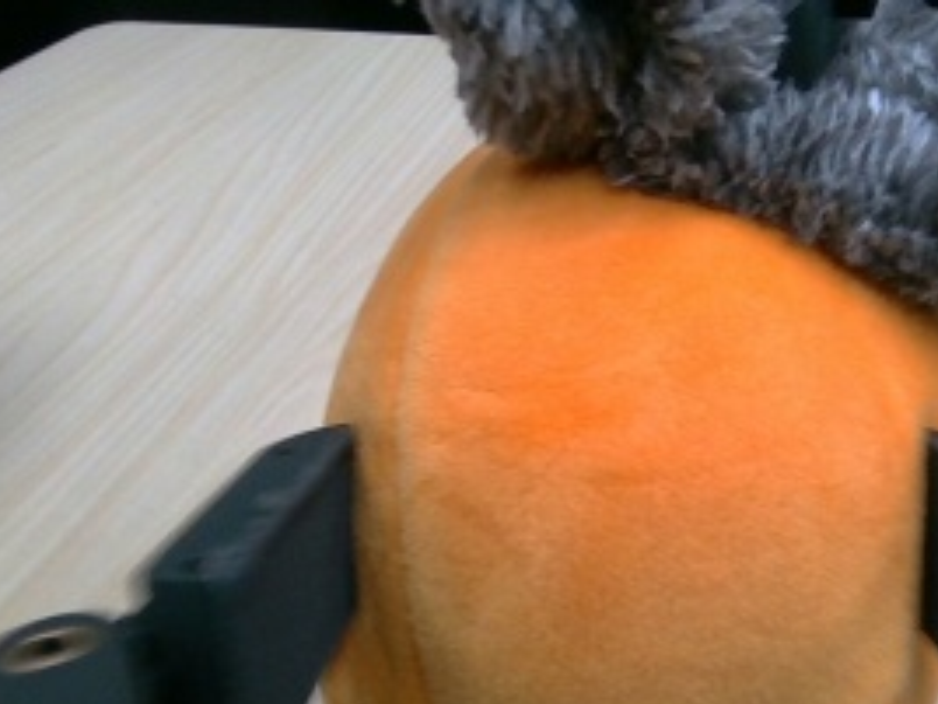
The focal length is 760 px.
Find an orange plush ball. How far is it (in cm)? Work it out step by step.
Location: (638, 394)
Edges: (357, 474), (918, 574)
Apparent span = √((918 − 357)² + (574 − 474)²) = 570 px
Physical span ≈ 6.4 cm
Distance = focal length × physical span / apparent span = 760 × 6.4 / 570 = 8.5 cm
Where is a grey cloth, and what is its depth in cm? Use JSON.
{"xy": [932, 166], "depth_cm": 9.9}
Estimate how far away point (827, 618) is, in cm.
7.9
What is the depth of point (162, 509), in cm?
22.1
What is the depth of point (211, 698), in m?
0.063
